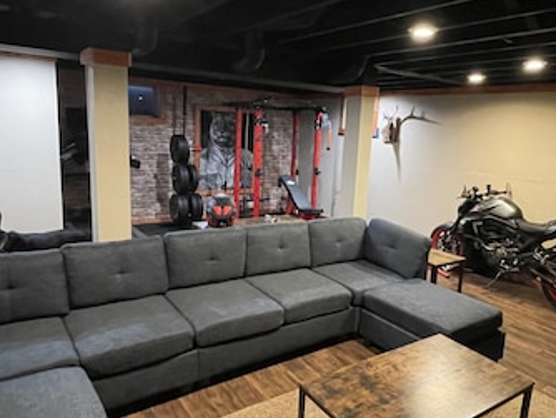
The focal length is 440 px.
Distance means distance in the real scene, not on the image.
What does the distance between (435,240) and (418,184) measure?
106cm

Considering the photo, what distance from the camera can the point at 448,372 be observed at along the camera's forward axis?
7.19ft

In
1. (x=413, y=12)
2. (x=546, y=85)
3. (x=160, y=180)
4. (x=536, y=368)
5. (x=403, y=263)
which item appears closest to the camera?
(x=413, y=12)

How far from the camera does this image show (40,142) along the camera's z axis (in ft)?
17.3

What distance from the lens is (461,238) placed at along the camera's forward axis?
5012 millimetres

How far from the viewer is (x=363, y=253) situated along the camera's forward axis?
417 cm

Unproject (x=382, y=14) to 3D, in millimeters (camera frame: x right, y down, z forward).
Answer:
(647, -1191, 2656)

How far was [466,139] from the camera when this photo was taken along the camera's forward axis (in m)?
5.59

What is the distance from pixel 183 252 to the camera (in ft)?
10.8

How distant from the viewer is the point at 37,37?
3.25 meters

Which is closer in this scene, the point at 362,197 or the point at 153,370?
the point at 153,370

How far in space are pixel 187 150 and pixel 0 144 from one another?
7.96 ft

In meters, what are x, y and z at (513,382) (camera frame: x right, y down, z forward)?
(1.17, 0.85, 2.09)

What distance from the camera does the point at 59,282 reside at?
9.31ft

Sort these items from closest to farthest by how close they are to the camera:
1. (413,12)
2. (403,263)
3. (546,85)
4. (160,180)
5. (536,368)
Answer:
(413,12), (536,368), (403,263), (546,85), (160,180)

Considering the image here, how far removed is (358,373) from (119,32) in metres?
3.00

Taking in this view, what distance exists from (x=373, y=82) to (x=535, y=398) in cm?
346

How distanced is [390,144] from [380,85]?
90 centimetres

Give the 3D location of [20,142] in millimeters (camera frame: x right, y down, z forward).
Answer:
(-2897, -755, 5191)

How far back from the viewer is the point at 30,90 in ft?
16.9

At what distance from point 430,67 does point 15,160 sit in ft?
15.5

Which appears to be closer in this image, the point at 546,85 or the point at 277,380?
the point at 277,380

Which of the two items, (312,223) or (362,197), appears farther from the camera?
(362,197)
